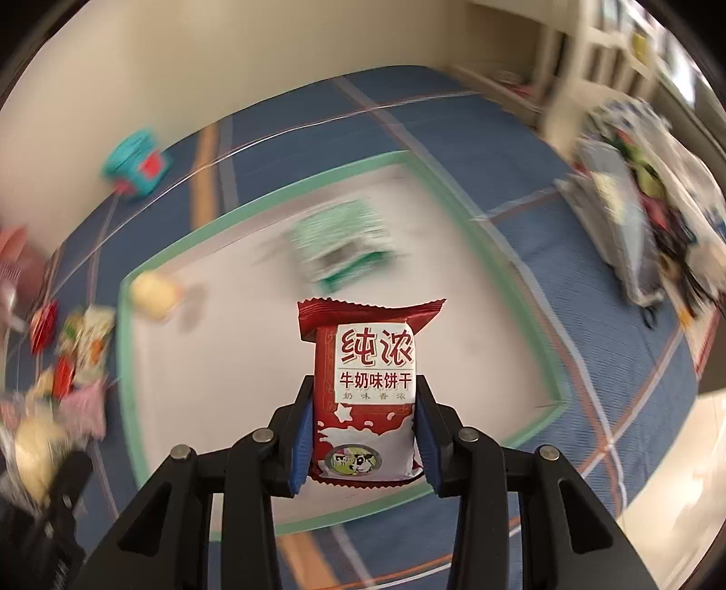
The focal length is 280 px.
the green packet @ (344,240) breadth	2.5 inches
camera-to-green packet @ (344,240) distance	7.3 inches
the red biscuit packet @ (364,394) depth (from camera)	4.0 inches
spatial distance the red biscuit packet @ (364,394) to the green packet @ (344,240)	4.6 inches
